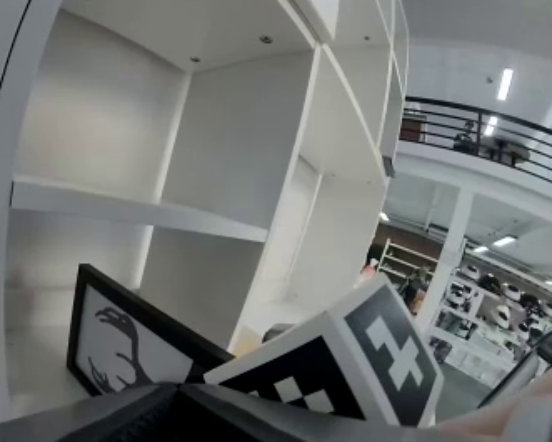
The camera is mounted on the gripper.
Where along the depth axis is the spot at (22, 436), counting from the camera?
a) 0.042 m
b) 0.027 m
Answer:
b
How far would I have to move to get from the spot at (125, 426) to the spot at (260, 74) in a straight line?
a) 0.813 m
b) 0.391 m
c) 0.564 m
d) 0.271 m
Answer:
b
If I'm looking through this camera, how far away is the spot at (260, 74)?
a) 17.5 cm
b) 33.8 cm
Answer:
b
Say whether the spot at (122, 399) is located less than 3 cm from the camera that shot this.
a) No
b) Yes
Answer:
a
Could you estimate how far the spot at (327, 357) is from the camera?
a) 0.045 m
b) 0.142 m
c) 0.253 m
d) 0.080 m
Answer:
d
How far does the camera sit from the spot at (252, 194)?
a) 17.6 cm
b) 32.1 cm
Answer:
b
